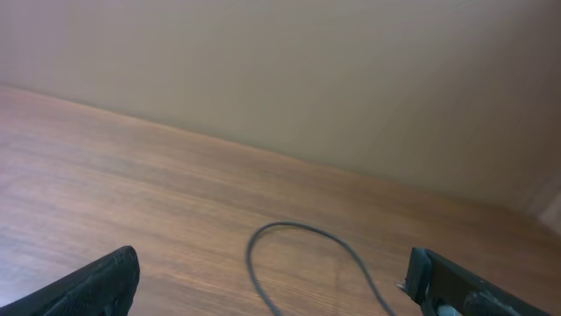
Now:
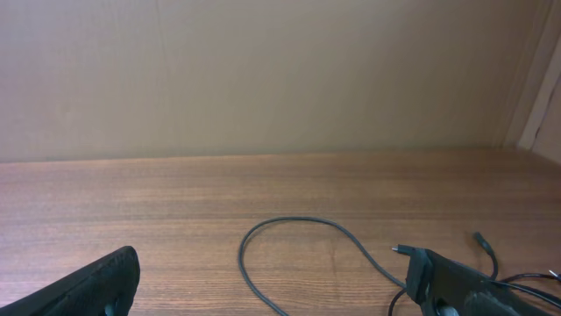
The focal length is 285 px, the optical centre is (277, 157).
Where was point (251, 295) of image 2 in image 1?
[253, 290]
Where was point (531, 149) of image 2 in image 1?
[550, 226]
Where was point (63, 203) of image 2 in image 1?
[88, 148]
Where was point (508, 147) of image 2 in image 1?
[527, 217]
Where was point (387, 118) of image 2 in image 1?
[416, 155]
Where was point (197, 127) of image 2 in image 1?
[230, 112]
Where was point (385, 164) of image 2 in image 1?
[402, 199]
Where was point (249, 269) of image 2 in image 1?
[255, 264]
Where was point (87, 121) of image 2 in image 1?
[128, 76]
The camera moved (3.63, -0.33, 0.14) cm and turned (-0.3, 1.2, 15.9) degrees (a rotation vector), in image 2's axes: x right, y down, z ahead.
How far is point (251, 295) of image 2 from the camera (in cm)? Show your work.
Same point in image 1: (253, 290)
Lens distortion: small
Without the rotation = (253, 290) rotated by (0.3, -1.2, -15.9) degrees = (284, 291)
Parallax in x = 284 - 251 = 33 px
Pixels from centre = 284 - 277 = 7 px
Depth = (focal length * move right - pixels from centre * move ahead) / parallax = (285 * 3.63 - 7 * 0.14) / 33 = (1034.55 - 0.98) / 33 = 1033.57 / 33 = 31.3 cm
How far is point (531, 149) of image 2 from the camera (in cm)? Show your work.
Same point in image 1: (550, 226)
Lens distortion: small
Without the rotation = (550, 226) rotated by (0.3, -1.2, -15.9) degrees = (547, 148)
Parallax in x = 547 - 531 = 16 px
Pixels from centre = 547 - 277 = 270 px
Depth = (focal length * move right - pixels from centre * move ahead) / parallax = (285 * 3.63 - 270 * 0.14) / 16 = (1034.55 - 37.8) / 16 = 996.75 / 16 = 62.3 cm
